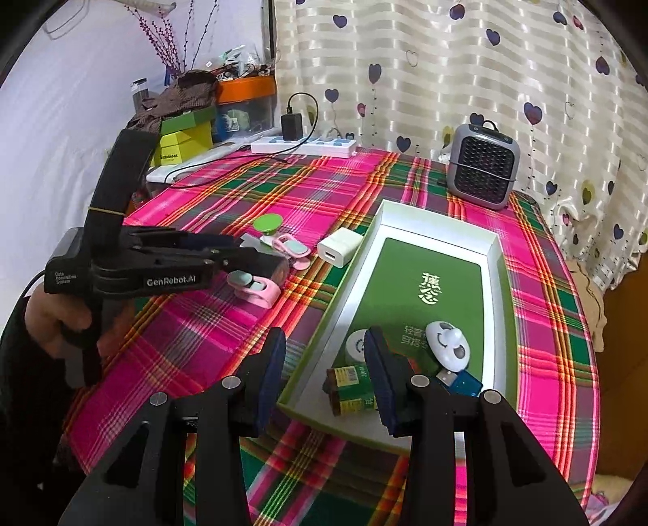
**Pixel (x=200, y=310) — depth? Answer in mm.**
Close to 214 mm.

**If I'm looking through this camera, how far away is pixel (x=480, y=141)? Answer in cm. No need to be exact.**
Close to 29 cm.

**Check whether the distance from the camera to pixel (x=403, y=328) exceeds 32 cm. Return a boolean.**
False

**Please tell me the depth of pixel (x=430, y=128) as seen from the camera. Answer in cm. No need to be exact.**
Roughly 57 cm.

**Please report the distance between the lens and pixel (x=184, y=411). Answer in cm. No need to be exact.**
It's roughly 7 cm from the lens.

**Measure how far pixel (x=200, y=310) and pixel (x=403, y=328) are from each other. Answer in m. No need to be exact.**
About 0.18 m apart.

